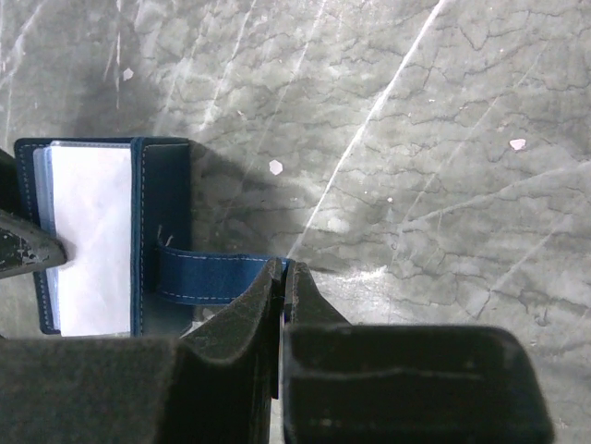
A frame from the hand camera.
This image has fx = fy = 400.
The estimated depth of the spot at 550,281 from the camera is 5.2 inches.
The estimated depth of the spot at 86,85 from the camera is 9.8 inches.
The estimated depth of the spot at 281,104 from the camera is 6.9 inches.
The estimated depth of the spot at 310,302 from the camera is 3.9 inches.
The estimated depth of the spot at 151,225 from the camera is 7.1 inches.
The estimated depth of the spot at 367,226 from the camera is 6.5 inches.
